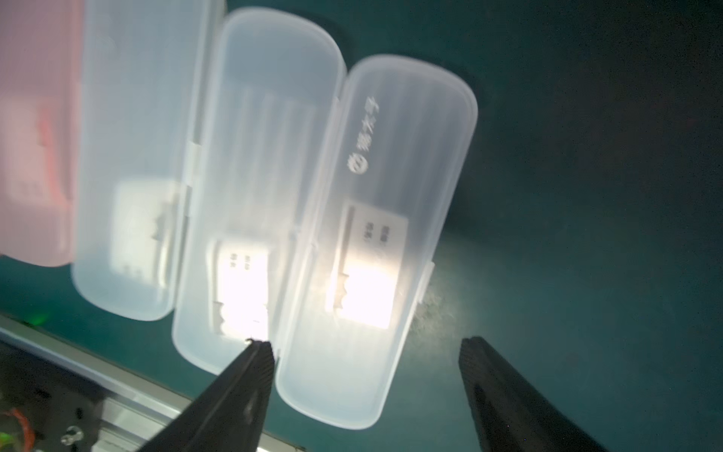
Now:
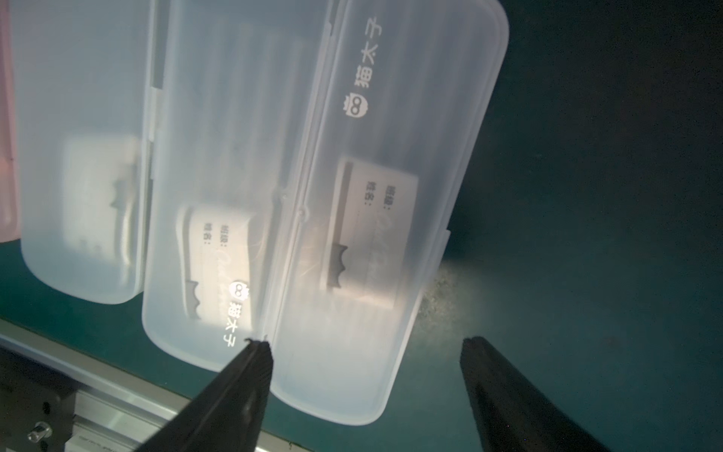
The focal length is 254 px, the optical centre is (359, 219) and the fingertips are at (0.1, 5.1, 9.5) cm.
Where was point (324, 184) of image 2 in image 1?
[331, 224]
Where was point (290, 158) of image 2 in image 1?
[304, 202]
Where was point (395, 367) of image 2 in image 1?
[390, 377]
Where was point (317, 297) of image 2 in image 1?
[323, 316]
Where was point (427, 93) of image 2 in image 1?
[415, 155]
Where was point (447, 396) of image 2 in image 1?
[437, 405]
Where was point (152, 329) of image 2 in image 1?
[180, 343]
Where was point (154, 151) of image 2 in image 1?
[191, 194]
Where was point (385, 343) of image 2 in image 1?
[381, 356]
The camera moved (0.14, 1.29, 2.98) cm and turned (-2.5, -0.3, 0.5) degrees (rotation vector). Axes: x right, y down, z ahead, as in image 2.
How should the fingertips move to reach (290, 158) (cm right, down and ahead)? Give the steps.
Same point in image 1: (304, 202)
Lens distortion: small
Without the rotation = (304, 202) rotated by (2.5, 0.3, -0.5) degrees = (305, 191)
Parallax in y = 191 - 158 = 33 px
Pixels from centre = 191 - 219 = -28 px
Depth = (focal length * move down - pixels from centre * move ahead) / parallax = (254 * 1.29 - (-28) * 2.98) / 33 = (327.66 - (-83.44)) / 33 = 411.1 / 33 = 12.5 cm
Right of the camera ≈ -3.4 cm
Down from the camera ≈ -2.8 cm
Offset = (right, down, depth) - fingertips = (-3.4, -2.8, 12.5) - (0.1, 5.1, 9.5) = (-3.5, -7.9, 3.0) cm
Is that point where the fingertips would close? no
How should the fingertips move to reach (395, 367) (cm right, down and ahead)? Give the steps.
Same point in image 1: (390, 377)
Lens distortion: small
Without the rotation = (390, 377) rotated by (2.5, 0.3, -0.5) degrees = (392, 362)
Parallax in y = 362 - 367 = -5 px, too small to triangulate
Depth by eye ≈ 15.6 cm
Right of the camera ≈ 2.2 cm
Down from the camera ≈ 8.5 cm
Offset = (right, down, depth) - fingertips = (2.2, 8.5, 15.6) - (0.1, 5.1, 9.5) = (2.1, 3.4, 6.1) cm
Is that point where the fingertips would close? no
